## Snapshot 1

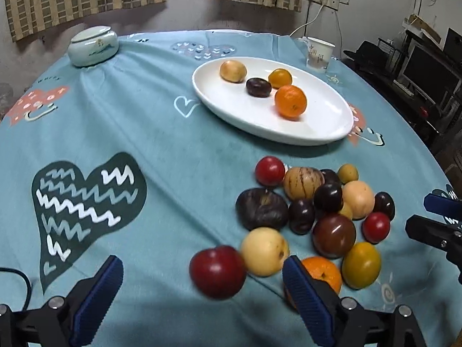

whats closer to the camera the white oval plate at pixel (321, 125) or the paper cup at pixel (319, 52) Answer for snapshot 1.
white oval plate
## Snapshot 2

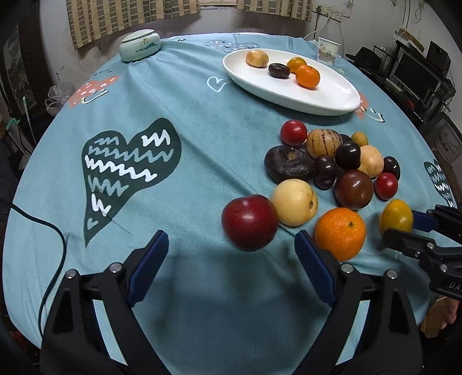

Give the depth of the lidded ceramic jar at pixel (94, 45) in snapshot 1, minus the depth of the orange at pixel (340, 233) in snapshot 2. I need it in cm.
28.8
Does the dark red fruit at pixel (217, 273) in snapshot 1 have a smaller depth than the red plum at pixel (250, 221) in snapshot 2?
No
